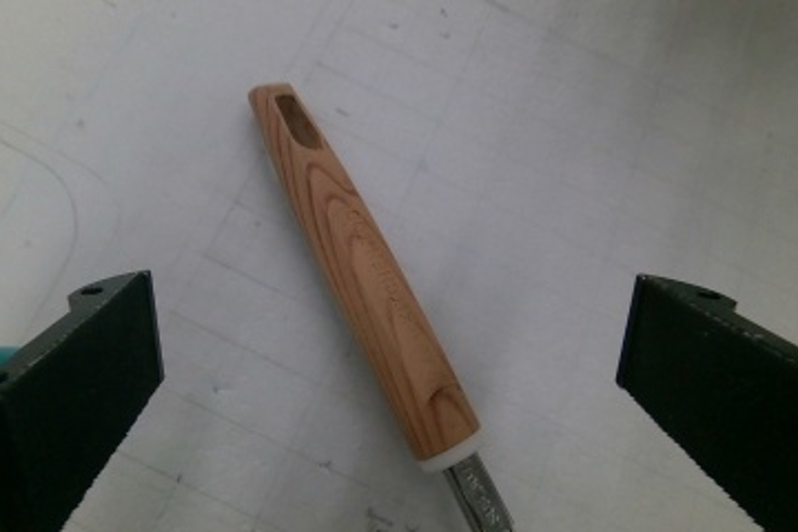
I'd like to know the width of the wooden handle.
around 0.8 inches

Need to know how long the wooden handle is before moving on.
around 4.7 inches

